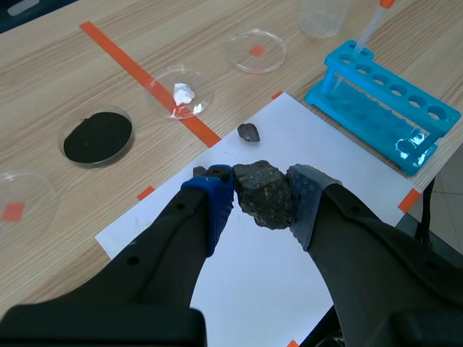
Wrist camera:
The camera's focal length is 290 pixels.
The physical width of the dark grey mineral comes out to 0.027 m.
Measured in 3D, the distance from the white paper sheet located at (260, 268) to the dark grey mineral located at (262, 192) is 0.159 m.
The white paper sheet appears at a camera distance of 0.279 m.
In the real world, the longest dimension of the dark grey mineral is about 0.039 m.
